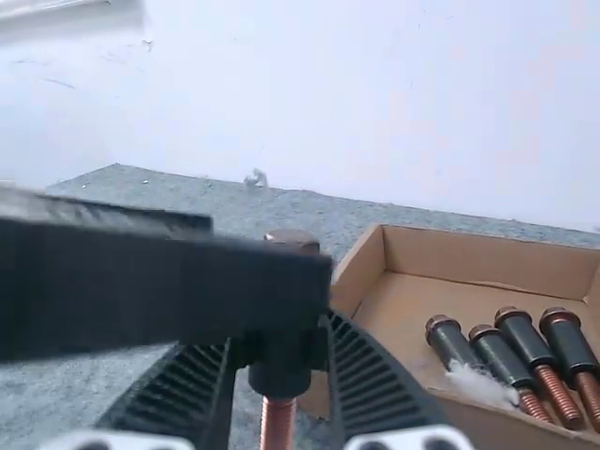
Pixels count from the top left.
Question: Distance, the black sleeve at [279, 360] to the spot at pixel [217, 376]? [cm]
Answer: 2.6 centimetres

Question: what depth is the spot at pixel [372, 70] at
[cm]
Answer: 42.8 centimetres

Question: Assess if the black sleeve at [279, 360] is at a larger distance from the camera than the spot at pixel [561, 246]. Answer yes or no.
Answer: no

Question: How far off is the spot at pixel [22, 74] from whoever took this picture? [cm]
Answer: 73.2 centimetres

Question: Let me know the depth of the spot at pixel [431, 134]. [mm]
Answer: 421 millimetres

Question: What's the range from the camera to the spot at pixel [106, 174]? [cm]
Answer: 64.4 centimetres

